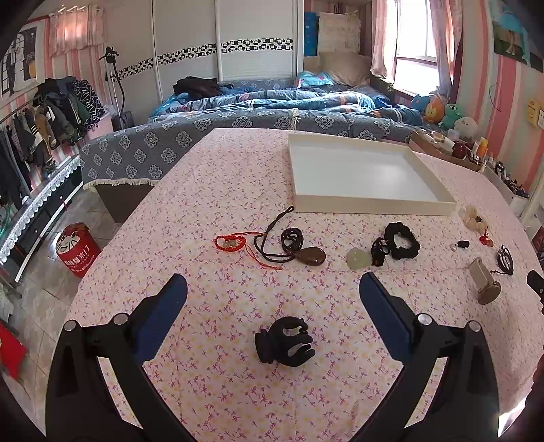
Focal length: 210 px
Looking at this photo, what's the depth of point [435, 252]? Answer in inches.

10.0 in.

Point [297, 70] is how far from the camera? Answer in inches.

86.1 in.

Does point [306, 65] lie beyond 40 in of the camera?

Yes.

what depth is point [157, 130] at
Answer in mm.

815 mm.

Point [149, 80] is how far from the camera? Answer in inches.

86.3 in.

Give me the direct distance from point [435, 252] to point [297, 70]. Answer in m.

2.724 m.

